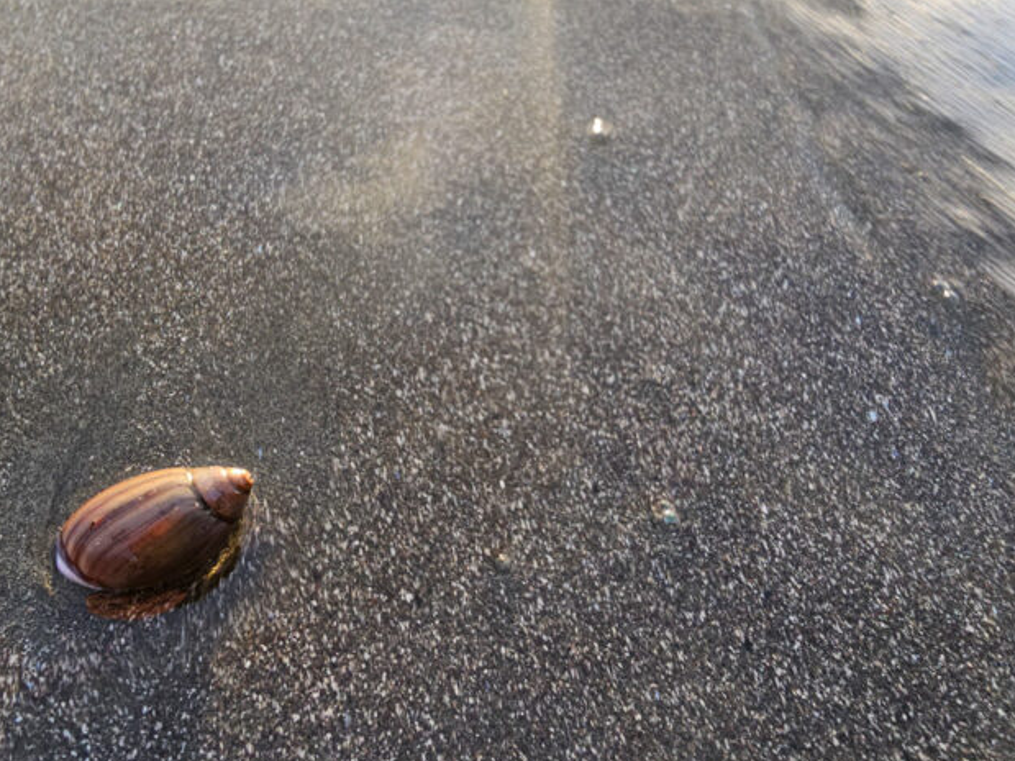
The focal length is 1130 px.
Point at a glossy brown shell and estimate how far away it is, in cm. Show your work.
Location: (154, 528)
Edges: (56, 568), (253, 484)
Size in pixels = √((253 - 56)² + (568 - 484)²) = 214 px
True size ≈ 4.2 cm
Distance = focal length × true size / size in pixels = 1130 × 4.2 / 214 = 22.2 cm
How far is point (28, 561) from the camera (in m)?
0.23
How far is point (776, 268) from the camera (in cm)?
31.3
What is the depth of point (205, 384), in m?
0.27
